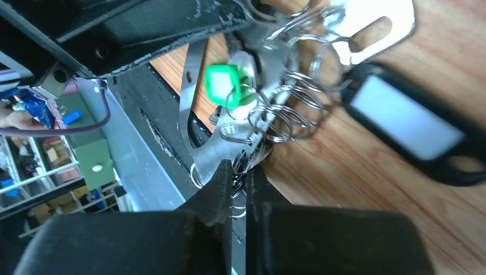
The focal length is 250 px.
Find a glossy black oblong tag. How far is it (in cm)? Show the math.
Location: (420, 127)
Opposite edges: (398, 153), (435, 98)
Size in the image = sqrt((435 - 398)^2 + (153 - 98)^2) = 66 px
Real size ≈ 2.0 cm
Depth = focal length * real size / size in the image = 250 * 2.0 / 66 = 7.6 cm
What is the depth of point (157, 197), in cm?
38.9
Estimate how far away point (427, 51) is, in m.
0.067
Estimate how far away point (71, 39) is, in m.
0.102
